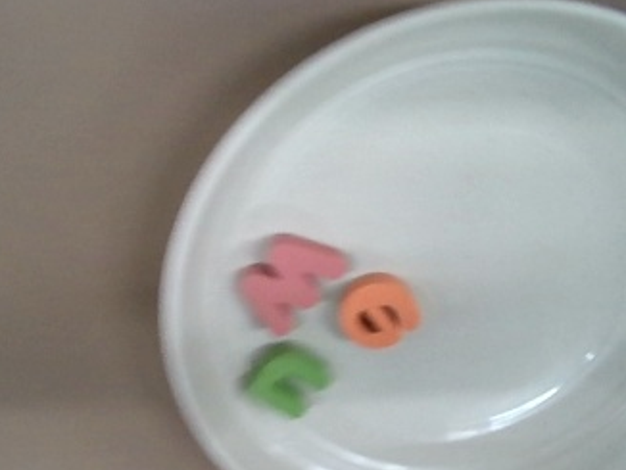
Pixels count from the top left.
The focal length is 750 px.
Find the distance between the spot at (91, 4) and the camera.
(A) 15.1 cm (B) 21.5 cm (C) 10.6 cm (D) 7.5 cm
B
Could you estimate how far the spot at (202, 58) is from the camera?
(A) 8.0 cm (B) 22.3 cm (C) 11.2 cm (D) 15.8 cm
B
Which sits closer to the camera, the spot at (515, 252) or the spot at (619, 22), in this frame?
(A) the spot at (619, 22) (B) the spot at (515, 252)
A
